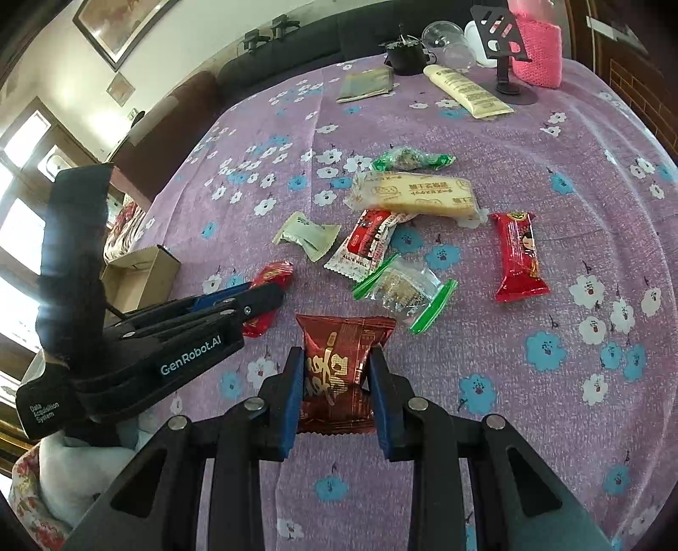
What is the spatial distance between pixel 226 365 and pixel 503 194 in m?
0.246

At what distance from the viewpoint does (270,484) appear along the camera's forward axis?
0.129m

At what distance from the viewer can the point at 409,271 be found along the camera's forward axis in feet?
0.458

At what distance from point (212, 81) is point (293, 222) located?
1816 millimetres

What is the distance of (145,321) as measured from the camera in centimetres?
13.2

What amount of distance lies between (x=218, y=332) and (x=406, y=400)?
80 millimetres

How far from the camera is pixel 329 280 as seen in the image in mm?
182

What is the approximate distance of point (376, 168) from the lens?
0.205 meters

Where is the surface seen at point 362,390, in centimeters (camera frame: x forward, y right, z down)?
(10.7, 1.1, 4.5)

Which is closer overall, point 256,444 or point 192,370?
point 256,444

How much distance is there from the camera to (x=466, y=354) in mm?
127

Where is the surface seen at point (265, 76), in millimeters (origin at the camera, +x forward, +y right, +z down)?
(1045, -383, -1150)

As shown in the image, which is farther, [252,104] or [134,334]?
[252,104]

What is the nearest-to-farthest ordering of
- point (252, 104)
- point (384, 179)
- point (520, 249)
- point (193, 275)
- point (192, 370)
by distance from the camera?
point (192, 370) → point (520, 249) → point (384, 179) → point (193, 275) → point (252, 104)

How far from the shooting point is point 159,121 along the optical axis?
0.964 meters

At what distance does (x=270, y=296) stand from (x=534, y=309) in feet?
0.541

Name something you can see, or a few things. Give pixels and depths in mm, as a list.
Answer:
- dark red snack bag (340, 364): 111 mm
- red bar (518, 257): 121 mm
- cream wafer pack (415, 192): 160 mm
- green candy (407, 158): 188 mm
- cream tube (466, 91): 201 mm
- booklet (367, 84): 303 mm

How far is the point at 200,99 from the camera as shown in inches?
45.66
